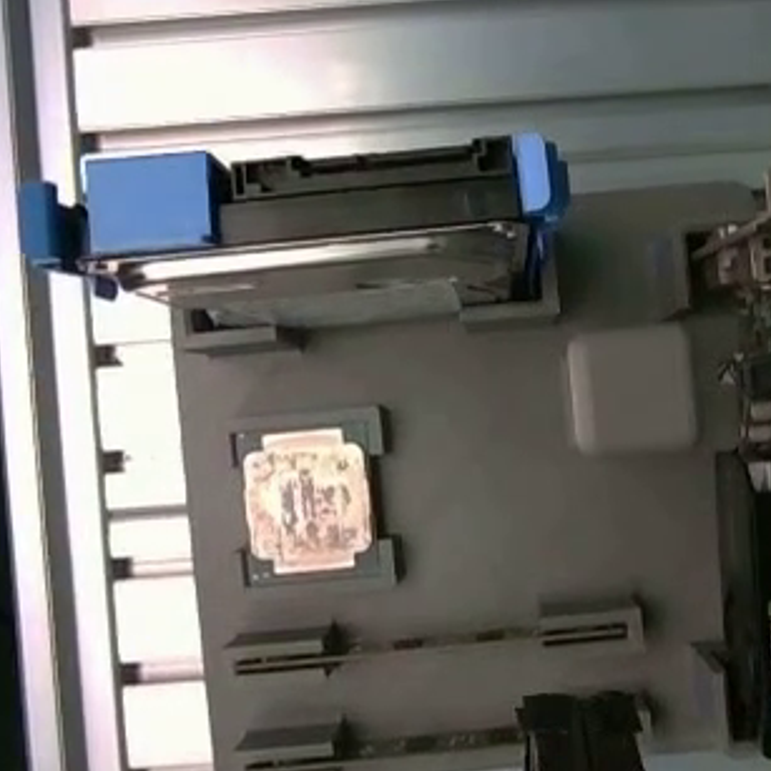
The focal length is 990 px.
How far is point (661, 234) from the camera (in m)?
0.355
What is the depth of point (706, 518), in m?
0.360
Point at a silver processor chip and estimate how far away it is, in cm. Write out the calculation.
Pixel: (307, 488)
Opposite edges: (301, 433), (314, 571)
Size in pixels = √((314 − 301)² + (571 − 433)²) = 139 px
Actual size ≈ 4.9 cm
Depth = focal length × actual size ÷ size in pixels = 990 × 4.9 ÷ 139 = 34.9 cm
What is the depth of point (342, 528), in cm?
34.6
